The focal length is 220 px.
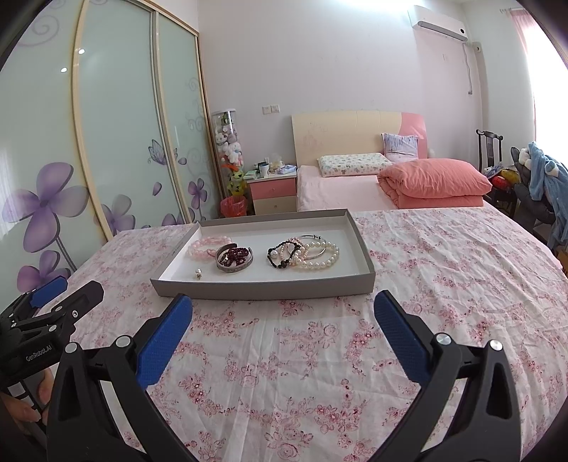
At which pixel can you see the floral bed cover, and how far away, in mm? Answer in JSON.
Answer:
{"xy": [320, 355], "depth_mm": 196}

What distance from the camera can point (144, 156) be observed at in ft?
3.780

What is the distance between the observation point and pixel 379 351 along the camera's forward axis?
18.6 centimetres

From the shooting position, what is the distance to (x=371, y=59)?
1.630 meters

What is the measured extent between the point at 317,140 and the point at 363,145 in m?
0.476

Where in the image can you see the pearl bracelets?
(316, 254)

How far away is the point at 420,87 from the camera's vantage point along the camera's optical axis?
5.543ft

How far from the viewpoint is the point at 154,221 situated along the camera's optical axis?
4.136ft

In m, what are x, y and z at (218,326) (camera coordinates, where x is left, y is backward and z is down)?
(0.081, -0.247, 0.119)

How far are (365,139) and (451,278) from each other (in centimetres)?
208.4

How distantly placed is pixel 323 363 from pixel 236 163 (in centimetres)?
212.9

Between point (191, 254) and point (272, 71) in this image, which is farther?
point (272, 71)

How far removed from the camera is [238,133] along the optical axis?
6.978 ft

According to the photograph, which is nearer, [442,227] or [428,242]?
[428,242]

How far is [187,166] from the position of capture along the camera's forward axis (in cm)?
166.7

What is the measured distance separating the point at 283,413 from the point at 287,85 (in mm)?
2369

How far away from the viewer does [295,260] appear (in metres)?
0.335

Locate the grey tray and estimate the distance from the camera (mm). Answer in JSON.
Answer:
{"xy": [263, 284], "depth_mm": 262}

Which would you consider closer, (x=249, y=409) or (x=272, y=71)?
(x=249, y=409)

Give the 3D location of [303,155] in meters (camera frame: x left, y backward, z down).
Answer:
(-0.203, -2.117, -0.755)
